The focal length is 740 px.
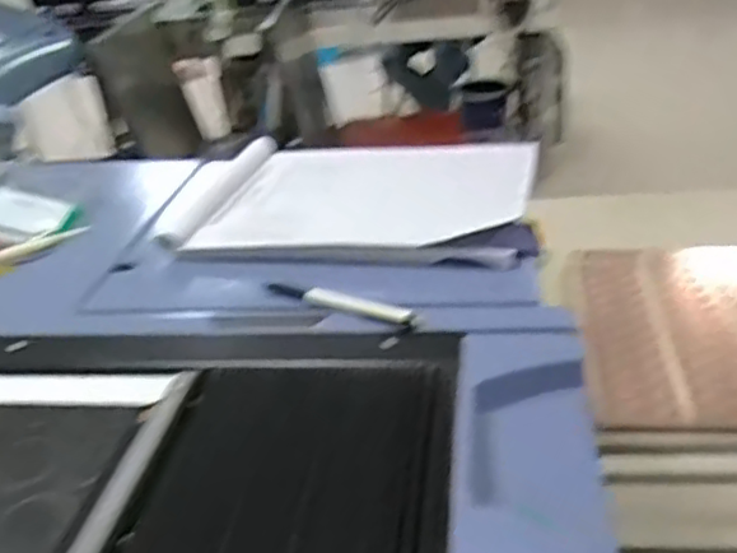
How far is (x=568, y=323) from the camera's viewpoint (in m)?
0.504

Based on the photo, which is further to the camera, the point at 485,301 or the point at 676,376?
the point at 676,376

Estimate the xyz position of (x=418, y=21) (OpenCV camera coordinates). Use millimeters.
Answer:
(170, -872, 2524)

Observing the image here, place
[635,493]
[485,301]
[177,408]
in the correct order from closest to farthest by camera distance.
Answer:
[177,408] → [485,301] → [635,493]

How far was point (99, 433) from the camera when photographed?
18.13 inches

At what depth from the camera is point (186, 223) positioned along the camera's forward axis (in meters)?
0.661

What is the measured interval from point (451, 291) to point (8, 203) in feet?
1.702

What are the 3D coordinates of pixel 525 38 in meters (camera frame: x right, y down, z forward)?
(0.538, -0.816, 2.533)

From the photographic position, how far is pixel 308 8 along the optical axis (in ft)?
8.204

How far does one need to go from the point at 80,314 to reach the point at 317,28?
7.109 ft

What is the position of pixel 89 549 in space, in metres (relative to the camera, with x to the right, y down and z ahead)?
(-0.142, 0.140, 0.379)

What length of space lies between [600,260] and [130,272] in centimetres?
59.7

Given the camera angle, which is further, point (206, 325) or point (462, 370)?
point (206, 325)

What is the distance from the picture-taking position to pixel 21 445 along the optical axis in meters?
0.457

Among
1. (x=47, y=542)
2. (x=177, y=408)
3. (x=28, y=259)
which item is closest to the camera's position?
(x=47, y=542)

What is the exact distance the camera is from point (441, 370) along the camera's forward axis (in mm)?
473

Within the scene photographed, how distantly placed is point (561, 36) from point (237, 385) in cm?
234.9

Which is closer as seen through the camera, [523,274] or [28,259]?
[523,274]

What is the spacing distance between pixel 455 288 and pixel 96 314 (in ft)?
0.911

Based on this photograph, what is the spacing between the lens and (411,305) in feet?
1.726

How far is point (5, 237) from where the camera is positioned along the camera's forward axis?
754 mm

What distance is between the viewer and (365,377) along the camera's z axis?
0.474 m

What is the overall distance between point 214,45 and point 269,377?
2.229 meters
